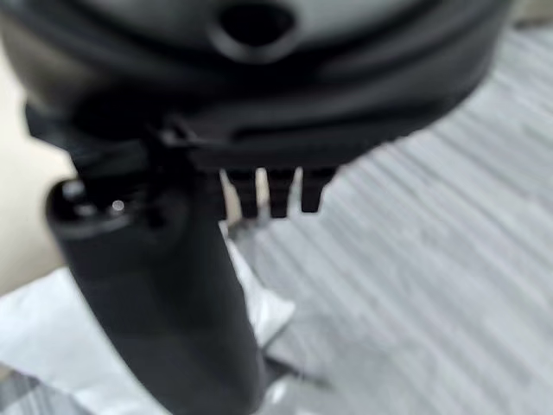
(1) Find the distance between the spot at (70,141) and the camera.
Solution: Close to 6.9 cm.
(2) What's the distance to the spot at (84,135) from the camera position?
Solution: I'd estimate 6.7 cm.
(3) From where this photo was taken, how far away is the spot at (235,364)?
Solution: The spot at (235,364) sits about 11.5 cm away.
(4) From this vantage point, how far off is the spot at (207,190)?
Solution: Looks like 9.1 cm.
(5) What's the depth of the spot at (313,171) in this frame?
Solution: Its depth is about 9.8 cm.
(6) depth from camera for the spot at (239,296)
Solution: Roughly 11.4 cm.
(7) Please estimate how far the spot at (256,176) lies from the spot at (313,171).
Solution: Just about 2.3 cm.
